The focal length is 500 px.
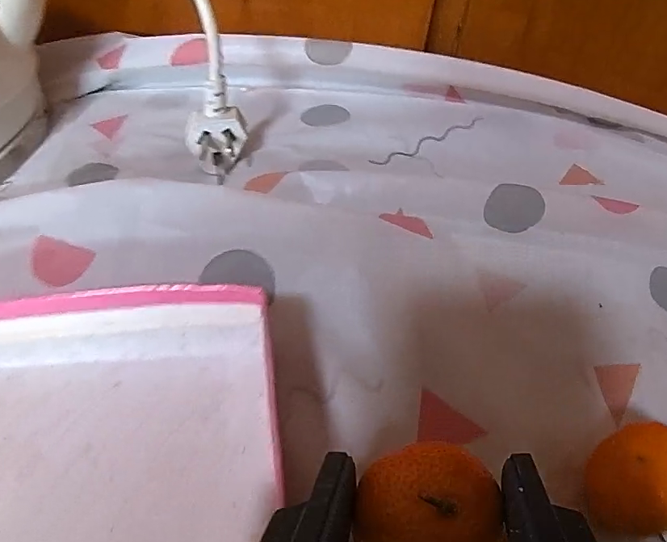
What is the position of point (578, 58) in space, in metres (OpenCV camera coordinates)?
(0.177, -0.170, 0.322)

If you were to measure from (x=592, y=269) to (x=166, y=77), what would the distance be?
0.959 feet

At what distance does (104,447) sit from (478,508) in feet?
0.389

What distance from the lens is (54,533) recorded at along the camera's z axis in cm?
12.3

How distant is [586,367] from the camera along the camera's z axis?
0.605 feet

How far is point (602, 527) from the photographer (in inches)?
5.25

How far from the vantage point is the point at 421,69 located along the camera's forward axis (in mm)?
316

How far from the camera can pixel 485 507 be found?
0.104m

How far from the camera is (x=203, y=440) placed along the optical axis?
149 millimetres

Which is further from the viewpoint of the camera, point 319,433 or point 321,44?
point 321,44

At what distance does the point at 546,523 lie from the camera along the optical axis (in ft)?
0.256

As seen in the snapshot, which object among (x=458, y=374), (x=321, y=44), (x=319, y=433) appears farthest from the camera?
(x=321, y=44)

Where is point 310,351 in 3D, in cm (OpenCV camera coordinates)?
(-0.8, 2.8, 17.5)

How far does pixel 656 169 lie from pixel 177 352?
325 mm

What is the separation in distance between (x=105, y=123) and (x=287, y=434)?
0.789 ft

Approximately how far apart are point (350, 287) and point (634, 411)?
0.128 metres

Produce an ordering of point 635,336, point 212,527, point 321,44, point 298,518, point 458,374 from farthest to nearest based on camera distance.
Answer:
1. point 321,44
2. point 635,336
3. point 458,374
4. point 212,527
5. point 298,518

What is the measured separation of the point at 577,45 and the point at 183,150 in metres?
0.285

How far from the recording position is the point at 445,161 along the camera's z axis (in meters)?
0.268

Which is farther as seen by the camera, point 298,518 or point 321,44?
point 321,44

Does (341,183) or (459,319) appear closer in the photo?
(459,319)

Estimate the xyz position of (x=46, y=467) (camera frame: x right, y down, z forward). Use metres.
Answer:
(-0.100, 0.060, 0.138)

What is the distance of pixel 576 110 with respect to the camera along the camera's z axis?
32.7 centimetres
